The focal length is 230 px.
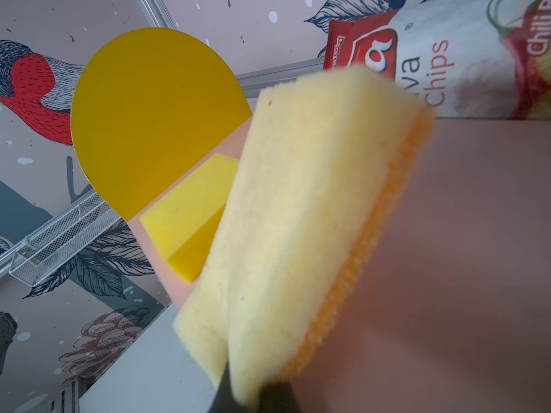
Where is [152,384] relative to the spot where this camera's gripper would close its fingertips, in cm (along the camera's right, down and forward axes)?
(-28.9, 35.2, 44.6)

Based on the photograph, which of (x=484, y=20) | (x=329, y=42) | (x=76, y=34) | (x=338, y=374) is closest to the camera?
(x=338, y=374)

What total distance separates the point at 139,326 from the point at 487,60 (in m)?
0.906

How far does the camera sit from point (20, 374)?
53.4 centimetres

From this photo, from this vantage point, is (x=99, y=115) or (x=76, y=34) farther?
(x=76, y=34)

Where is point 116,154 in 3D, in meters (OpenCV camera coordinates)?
(-0.159, -0.049, 0.217)

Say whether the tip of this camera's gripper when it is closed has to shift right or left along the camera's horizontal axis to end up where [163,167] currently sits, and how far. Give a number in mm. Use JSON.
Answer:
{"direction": "left", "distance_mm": 117}

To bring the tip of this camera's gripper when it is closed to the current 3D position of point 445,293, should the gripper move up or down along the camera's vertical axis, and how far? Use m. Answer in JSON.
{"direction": "up", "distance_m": 0.017}

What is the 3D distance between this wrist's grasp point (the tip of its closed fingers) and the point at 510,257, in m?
0.105

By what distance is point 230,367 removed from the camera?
0.229 feet

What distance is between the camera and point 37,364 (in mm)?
550

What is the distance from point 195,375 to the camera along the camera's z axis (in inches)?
20.53

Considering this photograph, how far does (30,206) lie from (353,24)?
0.683m

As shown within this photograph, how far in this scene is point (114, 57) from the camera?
19.7cm

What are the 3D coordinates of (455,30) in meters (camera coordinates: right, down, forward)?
(0.117, -0.108, 0.162)

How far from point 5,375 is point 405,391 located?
0.886 metres

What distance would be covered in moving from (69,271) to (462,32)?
0.794m

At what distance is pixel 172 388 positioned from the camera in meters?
0.519

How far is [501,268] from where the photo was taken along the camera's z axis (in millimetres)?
98

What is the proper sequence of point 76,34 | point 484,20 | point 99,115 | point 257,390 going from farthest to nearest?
point 76,34
point 99,115
point 484,20
point 257,390

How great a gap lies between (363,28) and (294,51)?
17.9cm

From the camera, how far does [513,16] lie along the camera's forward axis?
14.2 cm

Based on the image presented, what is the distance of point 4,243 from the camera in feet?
1.491

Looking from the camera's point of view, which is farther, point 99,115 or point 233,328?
point 99,115

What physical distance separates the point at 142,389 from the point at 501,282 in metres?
0.718

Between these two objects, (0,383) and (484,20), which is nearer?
(484,20)

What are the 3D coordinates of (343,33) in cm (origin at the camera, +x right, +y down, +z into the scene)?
(7.0, -17.1, 24.9)
